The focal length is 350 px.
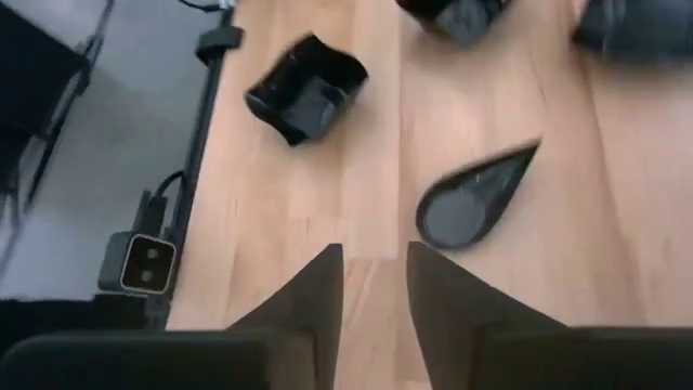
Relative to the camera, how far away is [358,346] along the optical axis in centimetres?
23.9

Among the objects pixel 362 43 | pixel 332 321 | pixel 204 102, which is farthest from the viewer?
pixel 204 102

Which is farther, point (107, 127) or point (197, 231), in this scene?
point (107, 127)

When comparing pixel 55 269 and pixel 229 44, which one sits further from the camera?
pixel 55 269

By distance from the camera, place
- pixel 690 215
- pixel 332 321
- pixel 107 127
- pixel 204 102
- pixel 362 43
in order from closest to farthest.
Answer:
1. pixel 332 321
2. pixel 690 215
3. pixel 362 43
4. pixel 204 102
5. pixel 107 127

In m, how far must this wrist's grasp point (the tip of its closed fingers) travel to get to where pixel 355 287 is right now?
0.151

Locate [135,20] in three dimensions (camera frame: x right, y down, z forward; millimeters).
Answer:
(-1196, -1025, 2014)

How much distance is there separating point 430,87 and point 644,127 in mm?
147

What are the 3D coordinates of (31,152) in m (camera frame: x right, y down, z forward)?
(-1.620, -0.236, 1.816)

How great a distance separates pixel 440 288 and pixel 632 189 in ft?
0.708

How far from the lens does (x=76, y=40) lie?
2129 mm

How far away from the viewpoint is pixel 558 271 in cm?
21.7

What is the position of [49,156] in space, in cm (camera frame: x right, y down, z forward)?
(-152.4, -21.2, 181.0)

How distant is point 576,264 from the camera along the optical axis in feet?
0.706

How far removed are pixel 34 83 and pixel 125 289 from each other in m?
2.160

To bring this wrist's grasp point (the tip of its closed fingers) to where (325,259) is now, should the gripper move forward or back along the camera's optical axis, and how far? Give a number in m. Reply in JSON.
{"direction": "back", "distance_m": 0.019}

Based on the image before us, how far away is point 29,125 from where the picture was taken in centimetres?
172.6

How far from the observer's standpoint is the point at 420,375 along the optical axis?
0.221 meters

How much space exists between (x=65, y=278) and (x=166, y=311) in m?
1.592

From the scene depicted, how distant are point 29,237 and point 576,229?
2.168m

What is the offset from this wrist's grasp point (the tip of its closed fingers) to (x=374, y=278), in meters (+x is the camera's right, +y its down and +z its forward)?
(0.012, 0.040, 0.142)

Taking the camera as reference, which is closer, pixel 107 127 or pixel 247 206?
pixel 247 206

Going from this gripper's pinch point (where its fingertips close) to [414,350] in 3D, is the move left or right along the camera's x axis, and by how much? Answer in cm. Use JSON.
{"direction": "right", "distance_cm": 3.6}

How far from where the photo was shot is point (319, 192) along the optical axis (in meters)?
0.290

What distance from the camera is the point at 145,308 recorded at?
0.290 m

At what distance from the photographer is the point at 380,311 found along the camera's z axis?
0.242 meters

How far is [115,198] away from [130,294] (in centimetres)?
154.3
